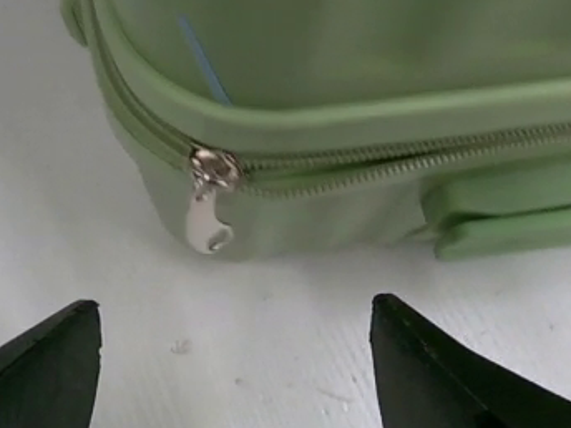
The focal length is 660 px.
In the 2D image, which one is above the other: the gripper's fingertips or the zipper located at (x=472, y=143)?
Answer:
the zipper located at (x=472, y=143)
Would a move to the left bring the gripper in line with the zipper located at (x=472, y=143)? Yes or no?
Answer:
no
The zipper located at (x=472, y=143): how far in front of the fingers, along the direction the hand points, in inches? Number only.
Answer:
1.4
